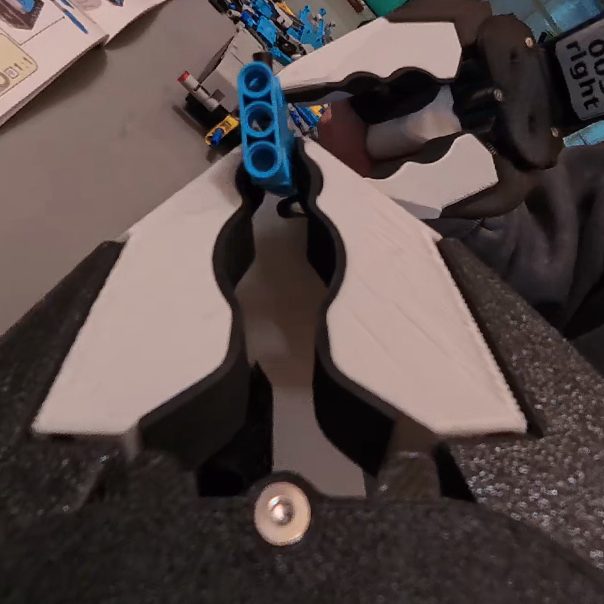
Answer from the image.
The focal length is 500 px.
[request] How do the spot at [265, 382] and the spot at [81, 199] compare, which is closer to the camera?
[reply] the spot at [81, 199]
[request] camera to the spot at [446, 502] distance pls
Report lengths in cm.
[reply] 5.9 cm
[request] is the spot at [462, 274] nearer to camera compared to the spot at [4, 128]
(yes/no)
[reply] yes
